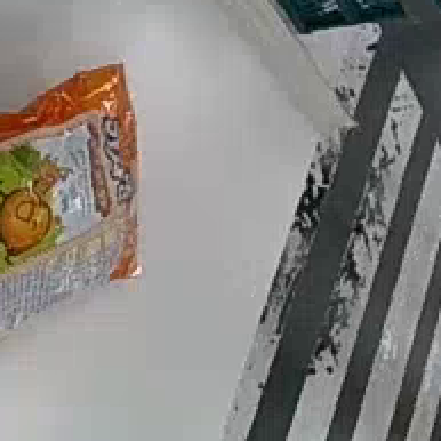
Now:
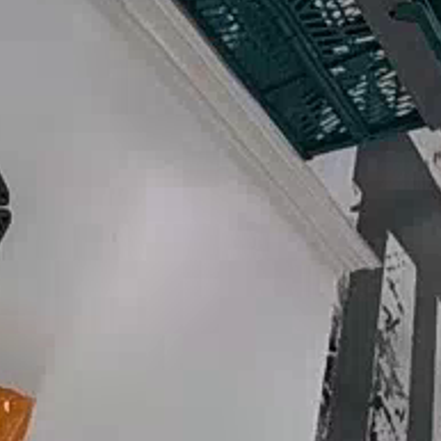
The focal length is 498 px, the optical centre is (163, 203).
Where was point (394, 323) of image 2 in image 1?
[388, 162]
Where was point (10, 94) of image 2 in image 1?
out of view
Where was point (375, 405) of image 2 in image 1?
[357, 231]
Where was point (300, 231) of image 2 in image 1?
[293, 95]
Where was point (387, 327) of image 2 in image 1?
[381, 165]
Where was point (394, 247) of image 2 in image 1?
[404, 89]
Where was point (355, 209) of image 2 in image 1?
[371, 48]
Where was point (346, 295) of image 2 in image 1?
[347, 133]
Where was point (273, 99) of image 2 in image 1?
out of view
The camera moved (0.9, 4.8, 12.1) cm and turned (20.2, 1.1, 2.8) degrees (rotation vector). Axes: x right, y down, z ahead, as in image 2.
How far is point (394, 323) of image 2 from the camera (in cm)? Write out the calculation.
Same point in image 1: (388, 162)
Lens distortion: small
Without the rotation = (388, 162) rotated by (-20.2, -1.1, -2.8) degrees = (385, 329)
Disparity in x = 385 - 394 = -9 px, too small to triangulate
Depth: about 244.1 cm
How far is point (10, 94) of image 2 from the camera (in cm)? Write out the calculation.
Same point in image 1: out of view, so can't triangulate
Depth: about 27.7 cm
